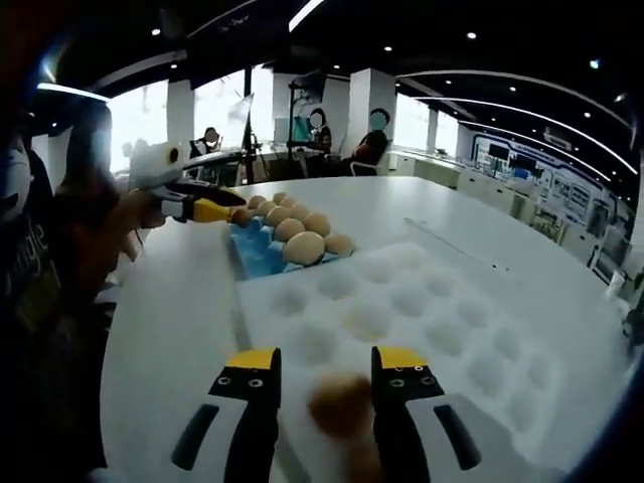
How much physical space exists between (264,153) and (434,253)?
2.207 m

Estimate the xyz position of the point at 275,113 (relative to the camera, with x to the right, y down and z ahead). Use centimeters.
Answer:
(-112.3, -302.9, 392.1)

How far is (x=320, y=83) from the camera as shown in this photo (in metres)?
1.389

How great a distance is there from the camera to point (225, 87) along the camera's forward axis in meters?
3.197

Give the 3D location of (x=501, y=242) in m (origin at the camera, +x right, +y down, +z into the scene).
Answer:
(0.447, -0.019, 0.403)

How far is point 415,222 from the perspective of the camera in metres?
0.457

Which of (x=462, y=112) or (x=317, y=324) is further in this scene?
(x=462, y=112)

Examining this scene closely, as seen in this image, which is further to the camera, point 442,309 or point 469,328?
point 442,309

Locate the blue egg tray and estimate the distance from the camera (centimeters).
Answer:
(252, 257), 25.1 centimeters

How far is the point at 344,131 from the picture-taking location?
4.537 m

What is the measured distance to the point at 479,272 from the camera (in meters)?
0.291

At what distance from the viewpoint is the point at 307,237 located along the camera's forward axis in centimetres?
25.1

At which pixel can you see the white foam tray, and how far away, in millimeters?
(424, 312), 179 millimeters

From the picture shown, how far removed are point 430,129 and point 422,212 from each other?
699.6 centimetres

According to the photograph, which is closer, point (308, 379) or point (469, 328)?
point (308, 379)

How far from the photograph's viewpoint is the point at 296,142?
1775 mm

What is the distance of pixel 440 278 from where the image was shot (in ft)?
0.734

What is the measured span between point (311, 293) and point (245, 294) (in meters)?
0.065

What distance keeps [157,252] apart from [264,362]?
36.0cm
